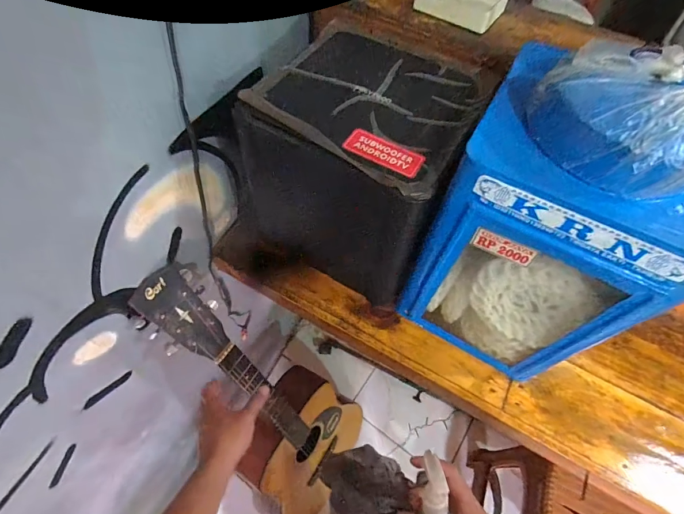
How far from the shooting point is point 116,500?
69.8cm

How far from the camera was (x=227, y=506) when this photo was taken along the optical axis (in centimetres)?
117.3

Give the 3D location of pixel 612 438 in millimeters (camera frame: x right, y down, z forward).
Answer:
(395, 265, 535)

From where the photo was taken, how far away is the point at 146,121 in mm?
412

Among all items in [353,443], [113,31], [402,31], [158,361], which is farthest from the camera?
[353,443]

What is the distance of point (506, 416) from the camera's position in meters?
0.54

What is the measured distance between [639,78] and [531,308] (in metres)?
0.26

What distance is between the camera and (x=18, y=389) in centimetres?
40.0

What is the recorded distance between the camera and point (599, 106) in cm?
29.6

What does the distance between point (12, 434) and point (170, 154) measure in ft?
1.23

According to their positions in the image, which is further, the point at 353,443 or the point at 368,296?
the point at 353,443

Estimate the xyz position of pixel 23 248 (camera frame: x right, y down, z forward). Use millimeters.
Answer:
(-300, -8, 345)

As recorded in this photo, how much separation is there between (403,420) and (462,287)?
1.00m

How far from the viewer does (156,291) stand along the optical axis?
524mm

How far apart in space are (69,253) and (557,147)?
0.50 m

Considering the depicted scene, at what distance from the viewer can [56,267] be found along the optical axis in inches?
15.16

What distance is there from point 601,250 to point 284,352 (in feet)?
4.27

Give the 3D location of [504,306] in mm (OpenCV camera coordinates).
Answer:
(209, 64, 469)

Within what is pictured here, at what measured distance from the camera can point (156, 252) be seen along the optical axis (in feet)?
1.73

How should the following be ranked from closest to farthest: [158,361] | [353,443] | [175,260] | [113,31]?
[113,31]
[175,260]
[158,361]
[353,443]

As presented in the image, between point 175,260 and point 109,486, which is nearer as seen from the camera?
point 175,260

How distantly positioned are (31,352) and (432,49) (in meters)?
0.61

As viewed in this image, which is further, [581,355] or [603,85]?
[581,355]
